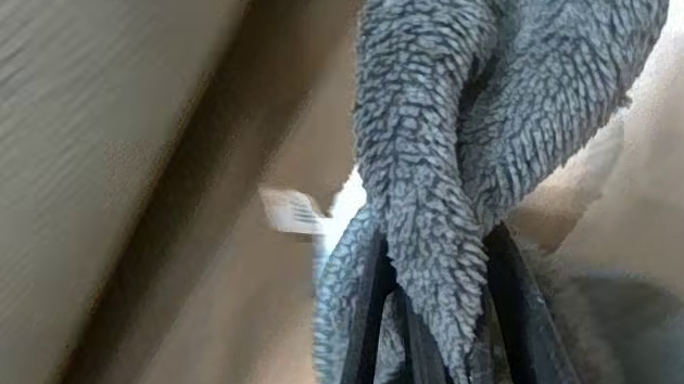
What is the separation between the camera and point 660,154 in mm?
159

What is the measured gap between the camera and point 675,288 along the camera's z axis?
6.07 inches

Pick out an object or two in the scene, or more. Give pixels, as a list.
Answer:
- small white tag (293, 212)
- dark grey terry cloth (490, 58)

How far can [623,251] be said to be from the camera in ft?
0.531

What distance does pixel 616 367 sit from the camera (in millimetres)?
159
